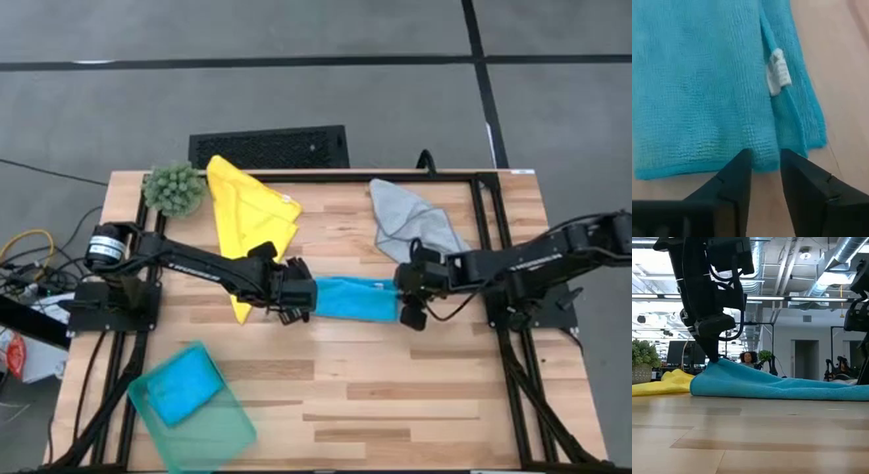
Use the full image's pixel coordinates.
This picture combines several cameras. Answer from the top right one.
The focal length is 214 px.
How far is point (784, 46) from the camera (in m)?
0.131
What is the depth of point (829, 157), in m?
0.126
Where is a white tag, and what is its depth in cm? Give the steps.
Position in the image: (777, 70)
Edge pixels: (770, 53), (781, 88)
Size in pixels = √((781 − 770)² + (88 − 53)²) = 37 px
True size ≈ 2.2 cm
Depth = focal length × true size ÷ size in pixels = 214 × 2.2 ÷ 37 = 12.7 cm
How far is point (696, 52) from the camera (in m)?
0.125
